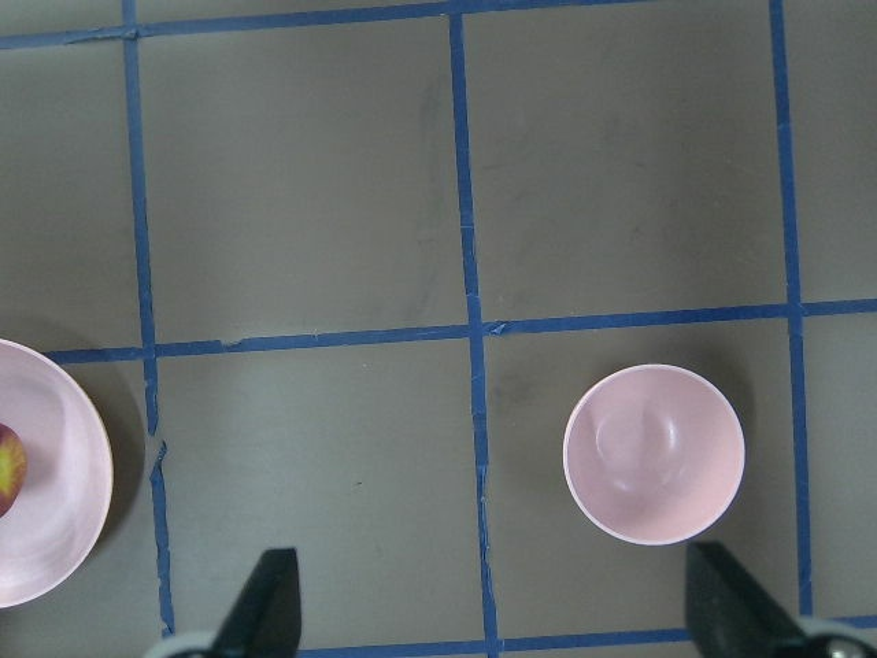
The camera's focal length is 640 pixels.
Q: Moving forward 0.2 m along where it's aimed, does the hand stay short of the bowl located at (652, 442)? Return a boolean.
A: true
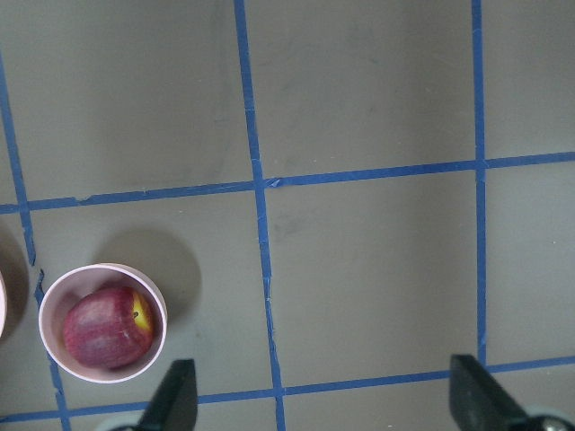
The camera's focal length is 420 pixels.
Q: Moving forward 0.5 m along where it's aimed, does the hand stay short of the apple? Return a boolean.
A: false
